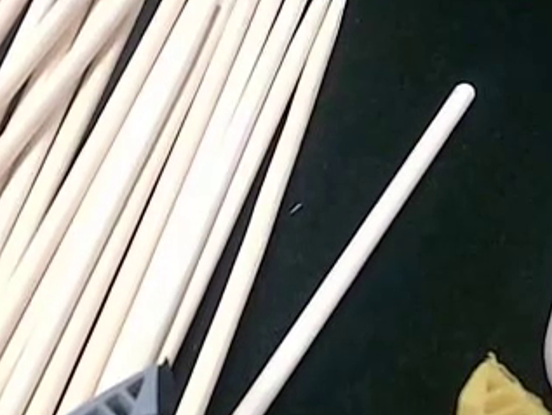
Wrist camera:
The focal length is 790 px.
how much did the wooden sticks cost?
can't tell from the photo
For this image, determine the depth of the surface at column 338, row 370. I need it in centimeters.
18.2
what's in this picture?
a bunch of pale wooden sticks lies on a black surface with one stick set apart on the right, plus a bit of something yellow and a grey piece at the bottom edge.
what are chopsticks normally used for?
picking up and eating food
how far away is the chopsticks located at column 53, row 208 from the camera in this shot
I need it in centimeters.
18.2
